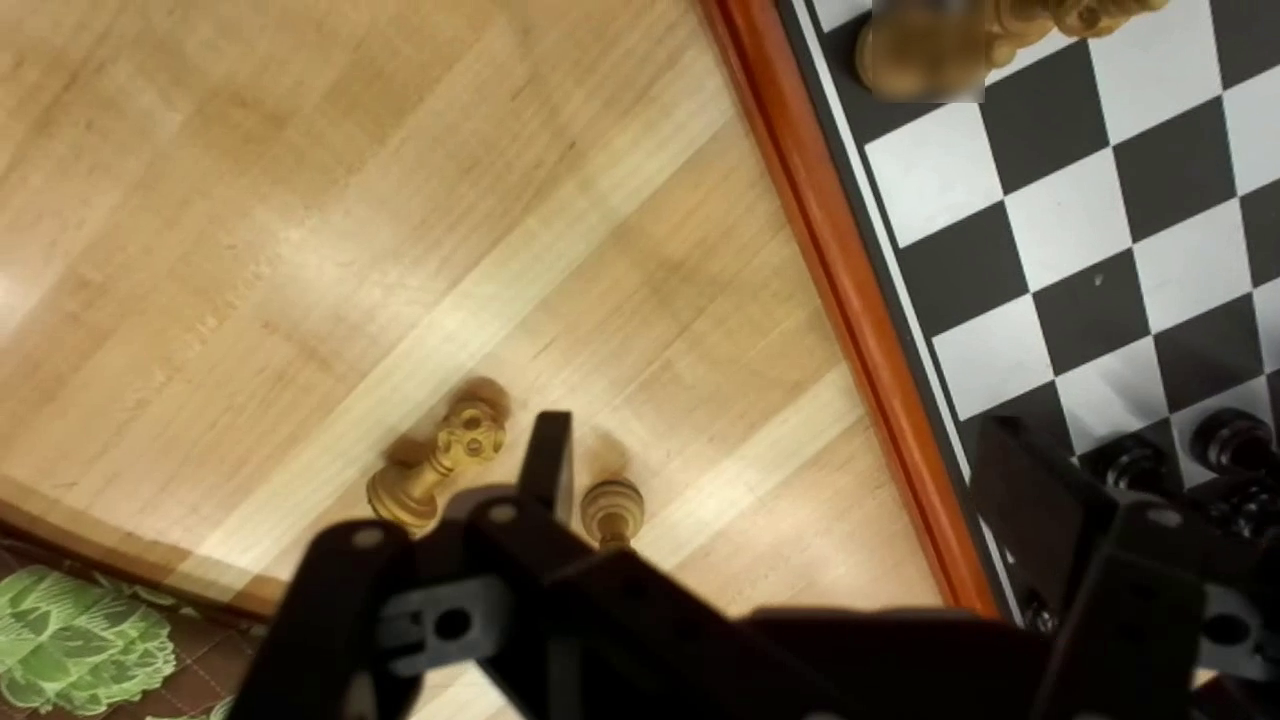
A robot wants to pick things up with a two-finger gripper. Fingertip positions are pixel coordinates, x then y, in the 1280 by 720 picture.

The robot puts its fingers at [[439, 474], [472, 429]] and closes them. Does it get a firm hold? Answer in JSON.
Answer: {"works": false, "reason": "too_narrow"}

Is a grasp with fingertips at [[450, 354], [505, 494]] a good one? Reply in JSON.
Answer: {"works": true}

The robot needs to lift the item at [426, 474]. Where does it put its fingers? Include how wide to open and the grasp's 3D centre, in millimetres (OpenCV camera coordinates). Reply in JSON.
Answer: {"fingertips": [[406, 414], [475, 483]], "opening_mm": 41, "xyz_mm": [-81, 36, 298]}

